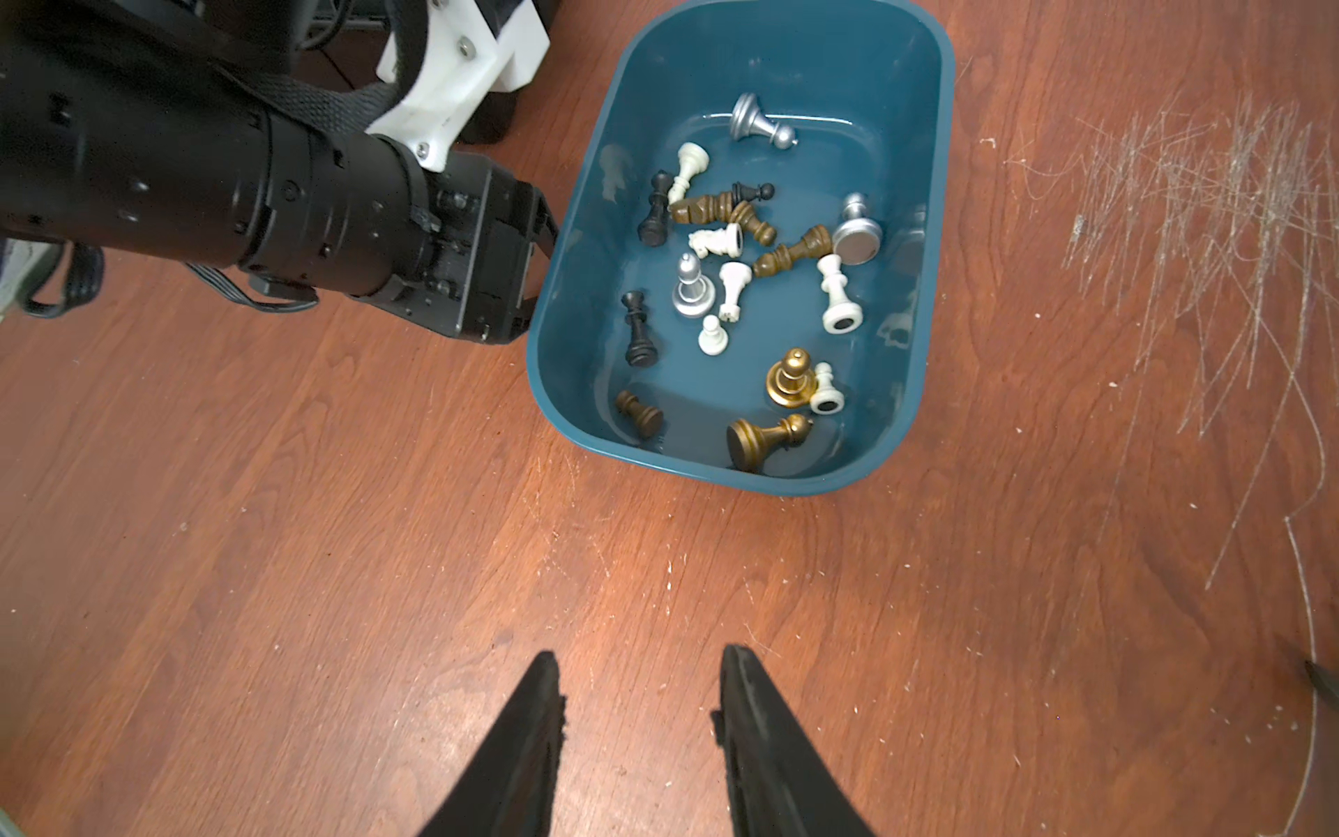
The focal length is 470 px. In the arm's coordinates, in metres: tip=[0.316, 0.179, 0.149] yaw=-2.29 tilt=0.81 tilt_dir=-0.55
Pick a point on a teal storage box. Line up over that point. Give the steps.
Teal storage box: at (818, 159)
Spot straight below the gripper: (703, 629)
Gap right in the picture ≈ 0.077 m
Gap up in the picture ≈ 0.248 m
Picture right, in the arm's axes = (cos(yaw), sin(yaw)) = (cos(-2.29), sin(-2.29)) = (-0.659, -0.752)
Picture up, in the arm's axes = (-sin(yaw), cos(yaw)) = (0.752, -0.659)
Move = gap right × picture right + gap up × picture up = 0.077 × (-0.659, -0.752) + 0.248 × (0.752, -0.659) = (0.136, -0.221) m
Goal = tip + move = (0.316, 0.179) + (0.136, -0.221) = (0.452, -0.042) m
Length of the move = √(0.136² + (-0.221)²) = 0.259 m
Lined up before the move (within 0.02 m)? 0.259 ≥ 0.02, so no
